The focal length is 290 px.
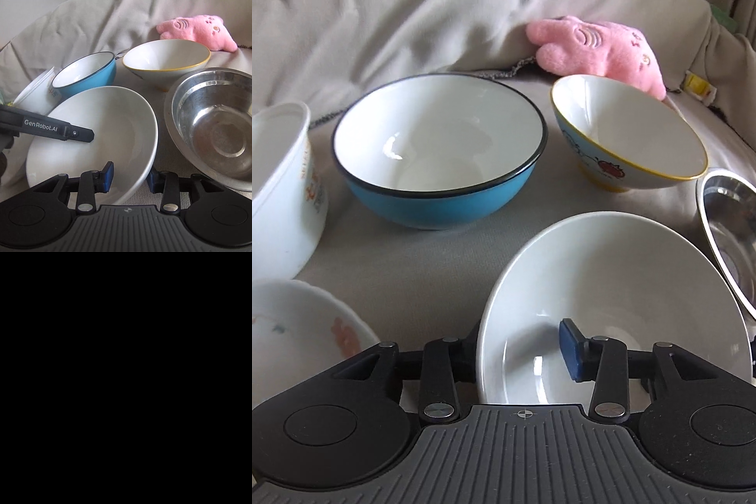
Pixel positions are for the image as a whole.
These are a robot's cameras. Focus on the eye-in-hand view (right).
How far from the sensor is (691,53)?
45.1cm

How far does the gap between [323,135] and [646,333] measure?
38.4cm

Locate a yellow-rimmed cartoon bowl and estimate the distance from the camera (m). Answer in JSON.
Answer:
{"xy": [628, 132], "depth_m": 0.285}

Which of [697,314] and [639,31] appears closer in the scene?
[697,314]

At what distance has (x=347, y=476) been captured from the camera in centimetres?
3.7

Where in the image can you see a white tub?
[264, 187]

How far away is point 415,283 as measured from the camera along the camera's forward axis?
0.22 m

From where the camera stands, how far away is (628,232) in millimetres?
161

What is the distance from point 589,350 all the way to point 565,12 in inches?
17.73

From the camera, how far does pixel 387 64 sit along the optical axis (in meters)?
0.27

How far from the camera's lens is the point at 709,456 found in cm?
3.7

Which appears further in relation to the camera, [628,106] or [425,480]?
[628,106]

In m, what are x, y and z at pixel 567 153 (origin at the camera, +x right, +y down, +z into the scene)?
(0.071, -0.112, 0.314)

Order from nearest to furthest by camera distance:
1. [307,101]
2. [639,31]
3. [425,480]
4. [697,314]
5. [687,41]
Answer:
[425,480] < [697,314] < [307,101] < [639,31] < [687,41]

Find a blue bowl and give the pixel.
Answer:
[442, 155]

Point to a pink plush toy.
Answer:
(601,50)

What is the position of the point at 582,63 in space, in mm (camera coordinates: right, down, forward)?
(106, -268, 338)

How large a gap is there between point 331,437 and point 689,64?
0.80m

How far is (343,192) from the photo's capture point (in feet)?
0.82

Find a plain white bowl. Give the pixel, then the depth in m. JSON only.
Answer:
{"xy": [617, 279], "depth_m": 0.178}

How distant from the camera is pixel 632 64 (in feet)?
1.19

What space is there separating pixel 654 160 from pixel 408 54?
0.30 meters

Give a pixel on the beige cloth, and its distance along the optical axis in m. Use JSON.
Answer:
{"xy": [415, 268], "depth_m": 0.225}
